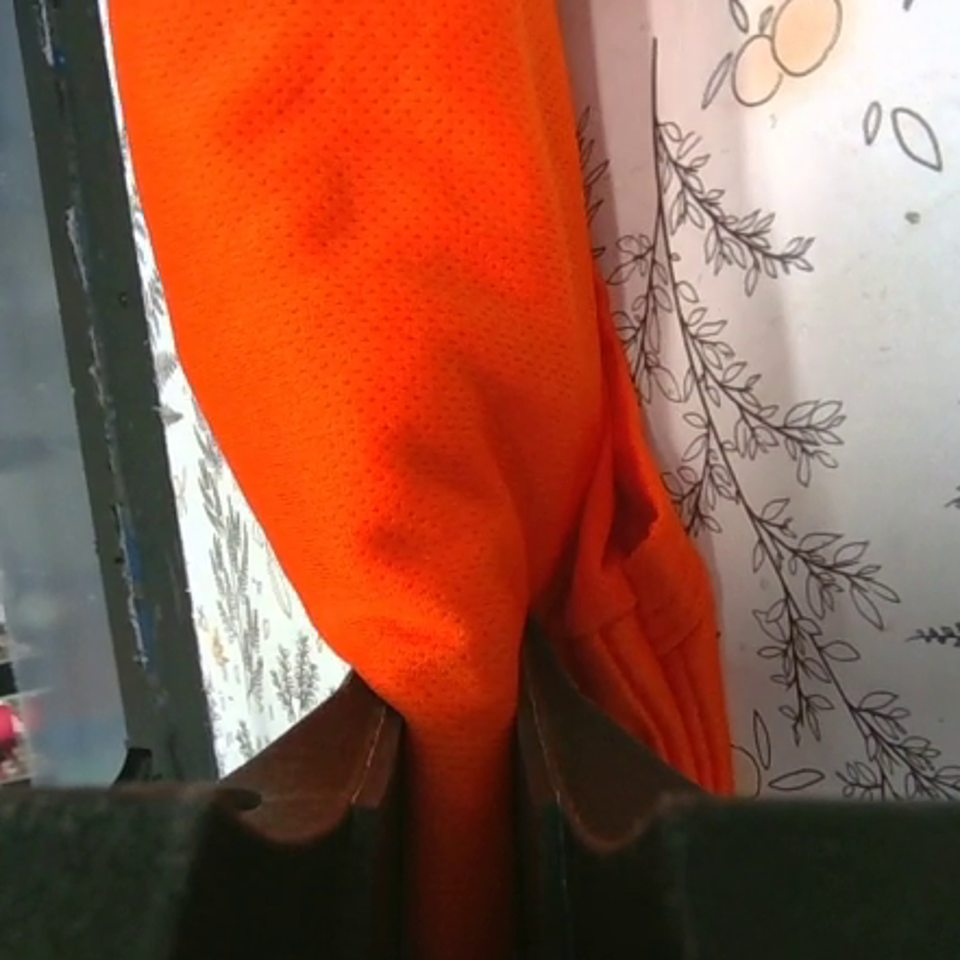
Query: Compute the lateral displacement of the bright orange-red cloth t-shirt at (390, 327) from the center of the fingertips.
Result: left by 0.9 cm
